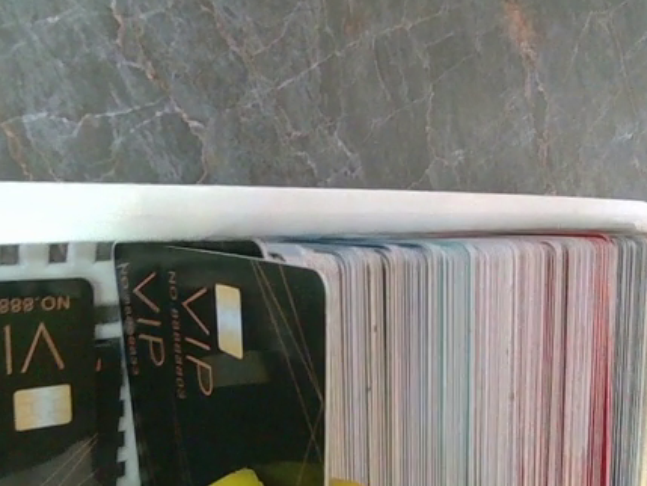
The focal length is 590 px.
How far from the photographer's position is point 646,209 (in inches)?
7.17

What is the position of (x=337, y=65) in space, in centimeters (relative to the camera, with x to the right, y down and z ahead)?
(0.4, -4.8, 16.5)

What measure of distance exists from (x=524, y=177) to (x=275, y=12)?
0.359ft

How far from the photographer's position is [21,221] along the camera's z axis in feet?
0.275

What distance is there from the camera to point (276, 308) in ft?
0.271

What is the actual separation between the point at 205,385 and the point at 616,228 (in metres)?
0.130

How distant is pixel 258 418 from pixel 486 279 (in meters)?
0.056

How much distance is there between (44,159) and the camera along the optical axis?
123 mm

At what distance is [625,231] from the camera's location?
0.570 ft

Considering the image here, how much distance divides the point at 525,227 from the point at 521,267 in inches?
1.07

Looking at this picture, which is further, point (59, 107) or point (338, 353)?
point (59, 107)

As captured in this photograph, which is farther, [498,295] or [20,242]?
[498,295]

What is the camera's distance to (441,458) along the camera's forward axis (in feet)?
0.376

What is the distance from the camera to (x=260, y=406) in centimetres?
8.8

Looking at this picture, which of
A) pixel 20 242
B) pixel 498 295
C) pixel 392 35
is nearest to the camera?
pixel 20 242

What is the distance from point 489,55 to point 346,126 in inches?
2.54

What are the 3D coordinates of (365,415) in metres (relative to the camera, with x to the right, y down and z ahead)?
(0.007, 0.030, 0.102)

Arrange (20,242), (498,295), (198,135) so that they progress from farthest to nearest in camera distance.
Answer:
(198,135) → (498,295) → (20,242)

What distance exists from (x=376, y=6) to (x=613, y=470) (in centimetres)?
14.2

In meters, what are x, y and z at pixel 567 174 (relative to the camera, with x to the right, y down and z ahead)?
(0.093, -0.026, 0.229)

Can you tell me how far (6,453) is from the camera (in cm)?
11.5

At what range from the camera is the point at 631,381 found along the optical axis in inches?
6.15
